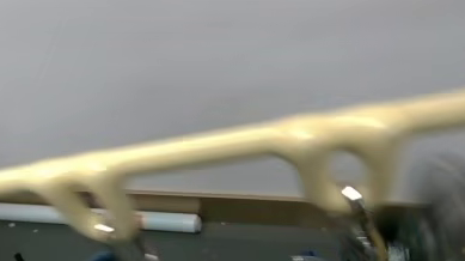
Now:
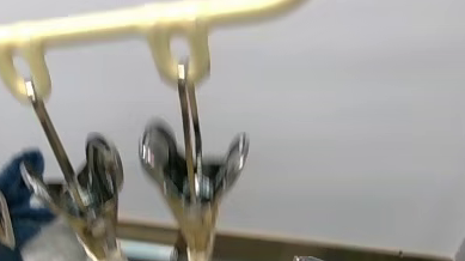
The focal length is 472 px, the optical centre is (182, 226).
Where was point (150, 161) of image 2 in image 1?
moved
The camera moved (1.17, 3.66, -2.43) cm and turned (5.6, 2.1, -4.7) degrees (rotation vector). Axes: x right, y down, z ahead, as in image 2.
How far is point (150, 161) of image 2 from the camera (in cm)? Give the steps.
Match in image 1: it moved, so can't triangulate
Depth ~ 15.5 cm
